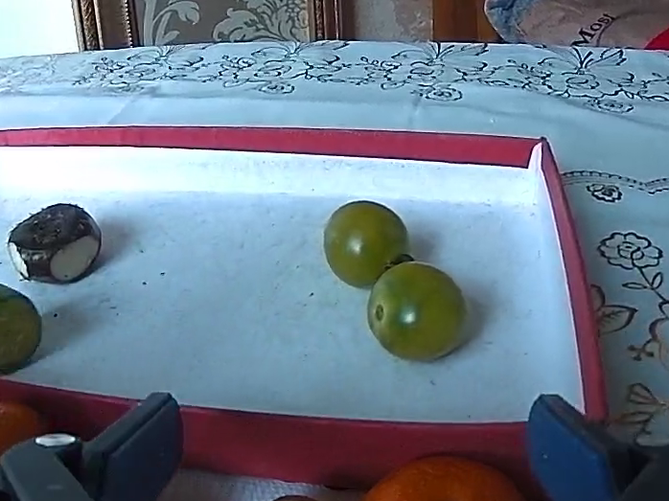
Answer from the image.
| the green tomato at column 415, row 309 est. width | 33 mm. |
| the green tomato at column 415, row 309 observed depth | 234 mm. |
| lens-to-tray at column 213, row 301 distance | 283 mm. |
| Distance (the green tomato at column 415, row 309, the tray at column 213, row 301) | 91 mm. |
